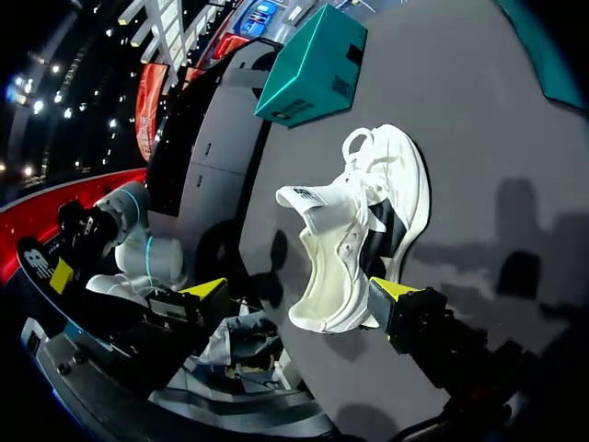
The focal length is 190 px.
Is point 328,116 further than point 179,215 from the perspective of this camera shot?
No

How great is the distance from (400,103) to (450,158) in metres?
0.141

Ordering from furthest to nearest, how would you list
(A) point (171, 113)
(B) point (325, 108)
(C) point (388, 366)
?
(A) point (171, 113), (B) point (325, 108), (C) point (388, 366)

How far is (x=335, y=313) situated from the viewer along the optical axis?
192mm

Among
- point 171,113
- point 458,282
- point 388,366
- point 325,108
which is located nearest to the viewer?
point 458,282

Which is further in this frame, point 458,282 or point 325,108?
point 325,108

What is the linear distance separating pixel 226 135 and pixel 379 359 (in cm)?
260.4

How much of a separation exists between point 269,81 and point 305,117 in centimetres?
24.5

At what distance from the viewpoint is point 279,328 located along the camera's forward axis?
476 mm

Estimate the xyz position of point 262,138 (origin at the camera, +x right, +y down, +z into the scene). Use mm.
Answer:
(-490, -991, 2491)

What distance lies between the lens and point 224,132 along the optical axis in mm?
2245

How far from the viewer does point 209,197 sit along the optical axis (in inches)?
92.00

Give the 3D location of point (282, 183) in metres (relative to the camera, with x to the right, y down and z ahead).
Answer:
(-0.056, -0.093, 0.640)

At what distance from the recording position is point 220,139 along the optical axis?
7.367 feet

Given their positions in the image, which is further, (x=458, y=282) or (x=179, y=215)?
(x=179, y=215)

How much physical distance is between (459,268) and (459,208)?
0.068 m

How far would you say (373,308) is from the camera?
0.101m

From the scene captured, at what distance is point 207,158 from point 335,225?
247.2cm

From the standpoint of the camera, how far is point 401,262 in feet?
0.746

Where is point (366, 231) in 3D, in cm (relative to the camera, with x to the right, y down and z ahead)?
(6.8, 2.0, 18.7)

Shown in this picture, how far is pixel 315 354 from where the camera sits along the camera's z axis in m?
0.325

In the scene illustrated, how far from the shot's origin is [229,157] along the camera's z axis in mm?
2351

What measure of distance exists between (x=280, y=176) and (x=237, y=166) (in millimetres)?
1966
